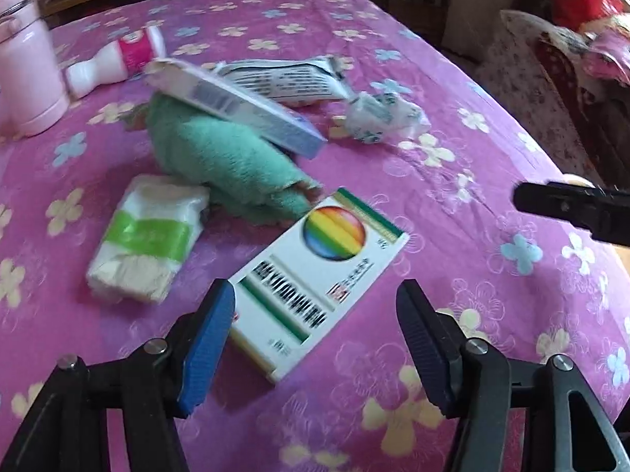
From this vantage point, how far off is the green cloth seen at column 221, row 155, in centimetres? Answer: 16.7
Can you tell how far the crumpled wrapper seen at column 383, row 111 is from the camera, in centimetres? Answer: 23.7
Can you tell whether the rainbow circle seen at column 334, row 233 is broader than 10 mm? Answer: Yes.
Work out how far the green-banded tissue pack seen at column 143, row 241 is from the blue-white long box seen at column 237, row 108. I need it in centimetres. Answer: 9.3
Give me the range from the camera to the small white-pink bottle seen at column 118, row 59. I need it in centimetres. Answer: 25.6
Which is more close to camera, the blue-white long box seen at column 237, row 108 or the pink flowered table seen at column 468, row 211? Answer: blue-white long box
